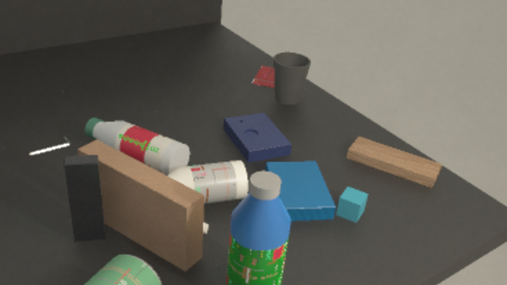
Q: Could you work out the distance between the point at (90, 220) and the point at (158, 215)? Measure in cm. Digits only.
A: 9
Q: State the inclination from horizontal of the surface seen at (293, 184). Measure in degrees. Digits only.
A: 0
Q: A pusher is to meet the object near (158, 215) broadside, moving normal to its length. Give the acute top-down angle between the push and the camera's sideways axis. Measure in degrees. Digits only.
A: 57
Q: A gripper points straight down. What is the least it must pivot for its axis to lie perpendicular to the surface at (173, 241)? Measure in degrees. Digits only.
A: 90
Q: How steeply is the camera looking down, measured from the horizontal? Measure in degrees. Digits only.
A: 32
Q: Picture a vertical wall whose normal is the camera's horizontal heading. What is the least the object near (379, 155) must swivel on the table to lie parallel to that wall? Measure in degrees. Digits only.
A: 28
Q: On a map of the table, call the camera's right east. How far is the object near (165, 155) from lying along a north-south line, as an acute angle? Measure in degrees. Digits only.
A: 64
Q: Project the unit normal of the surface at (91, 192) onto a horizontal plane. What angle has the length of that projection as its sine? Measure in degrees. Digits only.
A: 90
